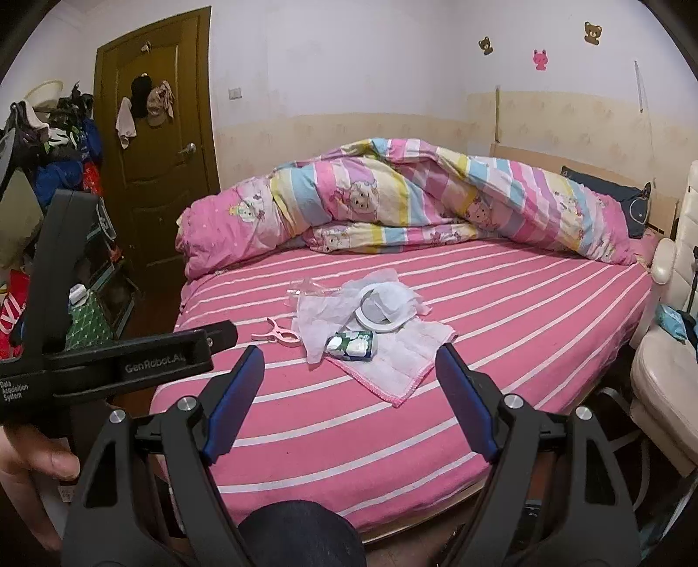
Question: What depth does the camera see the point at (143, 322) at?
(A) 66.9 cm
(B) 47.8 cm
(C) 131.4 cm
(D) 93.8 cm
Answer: C

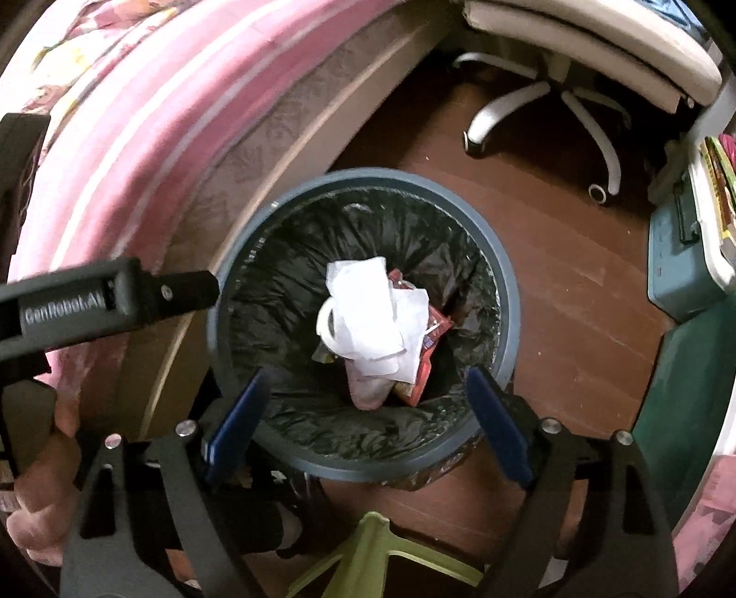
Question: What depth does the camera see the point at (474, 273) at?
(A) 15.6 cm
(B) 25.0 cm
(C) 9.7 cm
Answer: B

